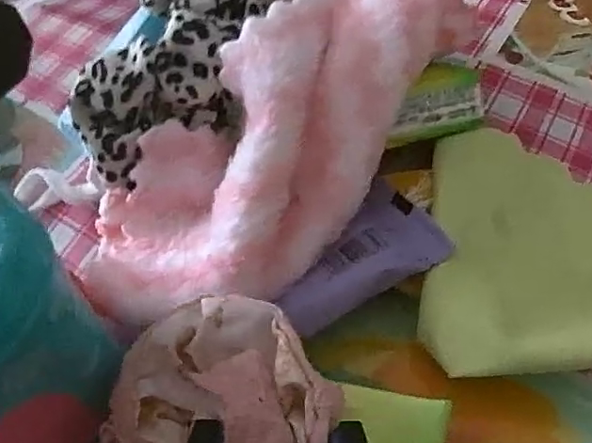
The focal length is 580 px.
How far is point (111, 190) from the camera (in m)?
0.18
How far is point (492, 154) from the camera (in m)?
0.18
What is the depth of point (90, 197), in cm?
22.6
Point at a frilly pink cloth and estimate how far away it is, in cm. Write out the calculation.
Location: (319, 73)
Edge pixels: (223, 79), (360, 203)
Size in pixels = sqrt((360 - 223)**2 + (203 - 79)**2) = 185 px
Physical size ~ 5.4 cm
Depth = focal length * physical size / size in pixels = 580 * 5.4 / 185 = 16.9 cm
